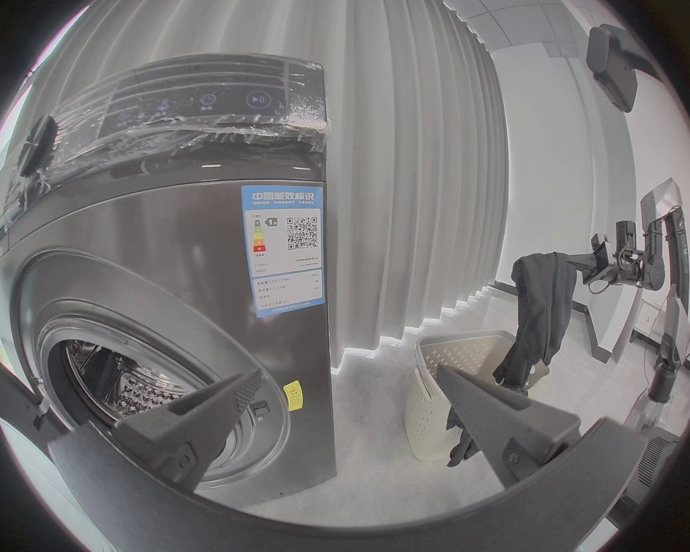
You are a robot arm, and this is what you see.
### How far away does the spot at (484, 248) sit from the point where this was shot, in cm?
About 138.7 cm from the camera.

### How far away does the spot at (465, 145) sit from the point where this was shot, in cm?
About 93.8 cm from the camera.

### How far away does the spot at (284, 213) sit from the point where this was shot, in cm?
About 14.1 cm from the camera.

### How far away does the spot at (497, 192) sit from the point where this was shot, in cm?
About 132.7 cm from the camera.

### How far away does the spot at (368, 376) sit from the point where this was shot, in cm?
About 79.3 cm from the camera.

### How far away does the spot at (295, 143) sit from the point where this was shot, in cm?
About 12.3 cm from the camera.

